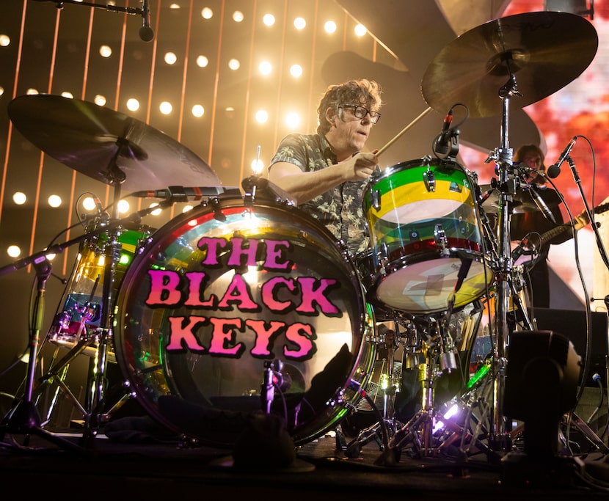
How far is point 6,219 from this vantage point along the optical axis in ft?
14.8

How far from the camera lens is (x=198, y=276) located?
2.39 meters

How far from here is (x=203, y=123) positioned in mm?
4754

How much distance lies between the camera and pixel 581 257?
15.3 ft

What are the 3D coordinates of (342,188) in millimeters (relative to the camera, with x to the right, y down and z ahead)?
(192, -314, 3010)

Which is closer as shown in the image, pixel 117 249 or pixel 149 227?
pixel 117 249

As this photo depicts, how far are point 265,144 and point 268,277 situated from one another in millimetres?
2544

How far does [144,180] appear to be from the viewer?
299 cm

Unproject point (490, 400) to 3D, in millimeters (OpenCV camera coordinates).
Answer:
(765, 619, 2432)

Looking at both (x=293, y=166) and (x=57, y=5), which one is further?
(x=57, y=5)

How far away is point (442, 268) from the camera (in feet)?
7.50

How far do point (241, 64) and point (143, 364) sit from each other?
10.4 ft

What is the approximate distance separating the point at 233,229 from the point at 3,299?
272 centimetres

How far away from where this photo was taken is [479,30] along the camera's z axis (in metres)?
2.51

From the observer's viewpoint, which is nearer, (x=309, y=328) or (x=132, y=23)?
(x=309, y=328)

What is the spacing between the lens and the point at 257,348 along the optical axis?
233cm

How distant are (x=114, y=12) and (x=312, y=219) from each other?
342 cm

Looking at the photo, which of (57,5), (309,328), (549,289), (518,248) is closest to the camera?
(309,328)

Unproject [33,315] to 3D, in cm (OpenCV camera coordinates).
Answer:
(-91, 22, 198)

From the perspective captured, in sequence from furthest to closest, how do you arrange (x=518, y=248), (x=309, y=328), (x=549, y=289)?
(x=549, y=289) → (x=518, y=248) → (x=309, y=328)

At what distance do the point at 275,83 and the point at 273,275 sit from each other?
284cm

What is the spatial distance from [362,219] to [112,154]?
4.01ft

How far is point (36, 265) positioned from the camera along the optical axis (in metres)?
1.93
